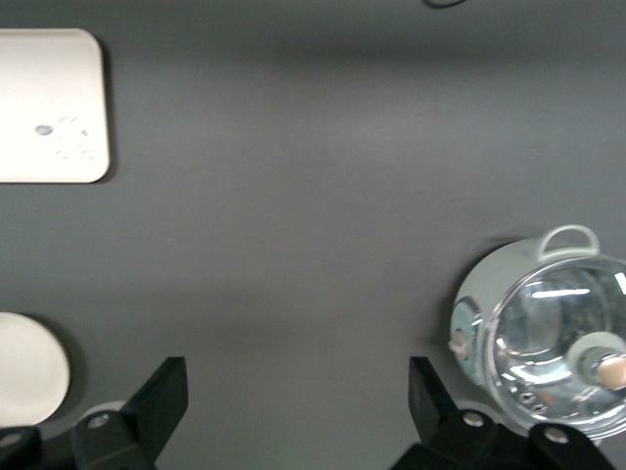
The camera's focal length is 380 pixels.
range to pixel (181, 230):
59.3 cm
pixel (29, 51) depth from viewpoint:
56.3 cm
closest between pixel (522, 278) and pixel (176, 328):
pixel (522, 278)
depth reading for pixel (395, 297):
59.5 cm
pixel (314, 273) depth estimate:
59.5 cm
